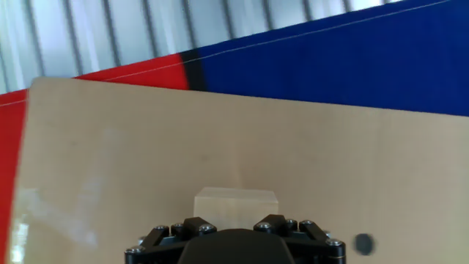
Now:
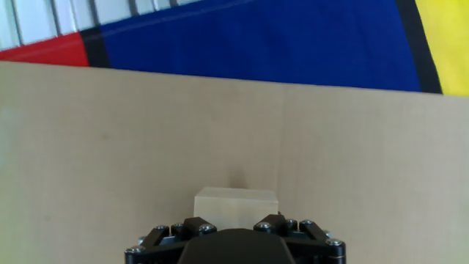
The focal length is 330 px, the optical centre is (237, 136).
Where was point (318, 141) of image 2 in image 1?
[356, 162]
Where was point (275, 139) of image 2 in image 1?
[314, 159]
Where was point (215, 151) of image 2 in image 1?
[254, 169]
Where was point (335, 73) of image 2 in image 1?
[373, 95]
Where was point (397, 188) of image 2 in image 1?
[432, 208]
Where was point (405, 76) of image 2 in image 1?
[442, 99]
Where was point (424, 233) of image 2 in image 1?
[457, 253]
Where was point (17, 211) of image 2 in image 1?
[59, 225]
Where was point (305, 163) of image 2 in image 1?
[343, 182]
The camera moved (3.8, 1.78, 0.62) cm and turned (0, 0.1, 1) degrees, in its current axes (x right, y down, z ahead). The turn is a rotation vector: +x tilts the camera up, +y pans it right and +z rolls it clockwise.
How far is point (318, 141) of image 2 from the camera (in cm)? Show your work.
Match in image 1: (356, 162)
Lens distortion: small
Without the rotation = (356, 162) rotated by (0, -0.1, -1) degrees = (356, 160)
Shift in x = 356 - 318 = 38 px
Pixels from centre = 356 - 237 = 119 px
Depth = (focal length * move right - pixels from centre * move ahead) / shift = (330 * 3.8 - 119 * 0.62) / 38 = (1254 - 73.78) / 38 = 1180.22 / 38 = 31.1 cm
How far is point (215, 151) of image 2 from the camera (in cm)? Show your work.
Match in image 1: (254, 169)
Lens distortion: small
Without the rotation = (254, 169) rotated by (0, -0.1, -1) degrees = (254, 169)
Shift in x = 254 - 215 = 39 px
Pixels from centre = 254 - 237 = 17 px
Depth = (focal length * move right - pixels from centre * move ahead) / shift = (330 * 3.8 - 17 * 0.62) / 39 = (1254 - 10.54) / 39 = 1243.46 / 39 = 31.9 cm
